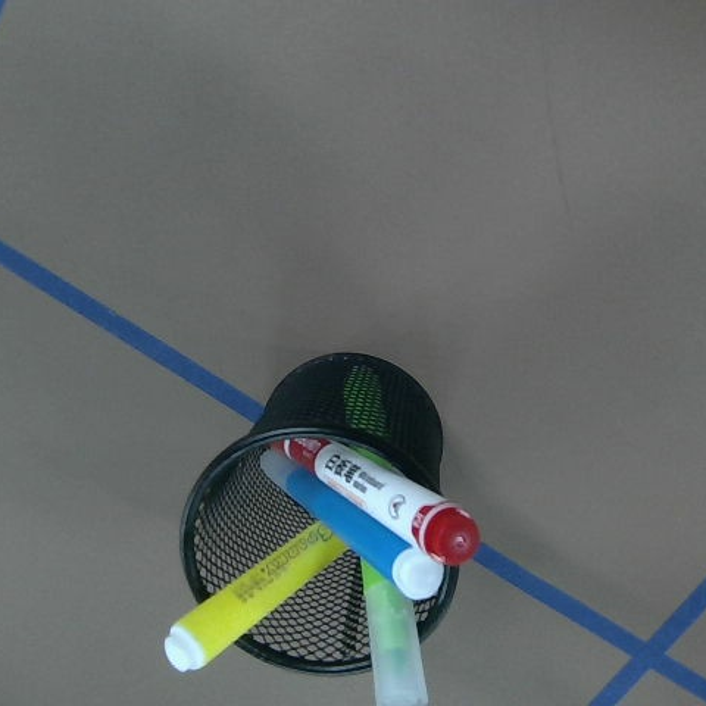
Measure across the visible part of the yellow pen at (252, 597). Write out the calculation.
Real size ≈ 1.6 cm
Endpoints: (236, 578), (267, 615)
Apparent size = √((267 - 236)² + (615 - 578)²) = 48 px
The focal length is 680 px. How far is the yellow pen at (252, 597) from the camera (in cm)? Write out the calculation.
Distance from the camera = focal length · real size / apparent size = 680 · 1.6 / 48 = 22.7 cm
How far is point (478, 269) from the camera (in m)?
0.281
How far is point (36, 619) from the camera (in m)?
0.355
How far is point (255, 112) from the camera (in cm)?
27.6
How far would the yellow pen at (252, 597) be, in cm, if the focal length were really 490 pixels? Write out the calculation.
Distance from the camera = focal length · real size / apparent size = 490 · 1.6 / 48 = 16.3 cm
